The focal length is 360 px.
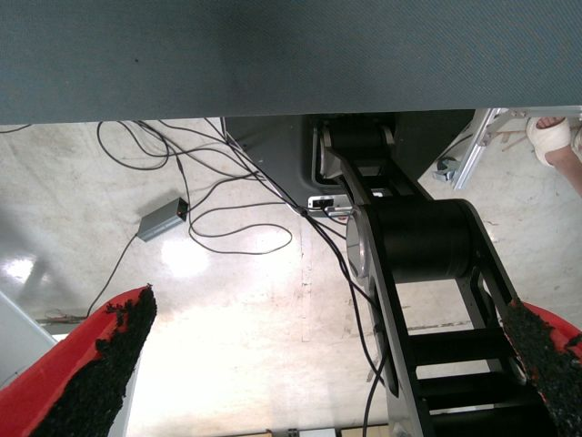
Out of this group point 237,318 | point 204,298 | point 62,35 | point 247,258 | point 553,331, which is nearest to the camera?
point 553,331

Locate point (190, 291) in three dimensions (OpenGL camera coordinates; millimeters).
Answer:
(-509, -327, -1695)

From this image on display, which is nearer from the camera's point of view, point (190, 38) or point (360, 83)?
point (190, 38)

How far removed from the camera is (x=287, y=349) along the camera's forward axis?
2.216m

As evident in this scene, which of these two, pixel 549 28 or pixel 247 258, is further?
pixel 247 258

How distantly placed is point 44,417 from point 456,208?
52.9cm

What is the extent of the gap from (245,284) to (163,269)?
376mm

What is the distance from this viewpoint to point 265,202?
1.351 m

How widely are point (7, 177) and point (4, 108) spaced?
4.379 feet

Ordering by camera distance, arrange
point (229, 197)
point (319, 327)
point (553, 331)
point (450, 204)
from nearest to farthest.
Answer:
point (553, 331) < point (450, 204) < point (229, 197) < point (319, 327)

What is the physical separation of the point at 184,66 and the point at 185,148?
1072 millimetres

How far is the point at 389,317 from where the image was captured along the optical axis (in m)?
0.406

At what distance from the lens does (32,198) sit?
1.263 m

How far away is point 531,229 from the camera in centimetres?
169.8

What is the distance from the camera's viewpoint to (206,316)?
185.6 cm

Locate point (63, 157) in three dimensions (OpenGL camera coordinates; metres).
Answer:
(-0.771, 0.216, -1.159)

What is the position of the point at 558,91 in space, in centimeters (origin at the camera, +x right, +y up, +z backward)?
(14.2, 7.1, -19.0)

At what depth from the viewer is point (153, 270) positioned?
1573 millimetres

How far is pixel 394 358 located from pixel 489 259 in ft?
0.596

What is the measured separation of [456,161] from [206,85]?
127.1 cm

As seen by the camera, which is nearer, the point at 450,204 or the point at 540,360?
the point at 540,360

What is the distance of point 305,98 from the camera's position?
0.584 ft

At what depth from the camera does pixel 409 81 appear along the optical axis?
0.177m
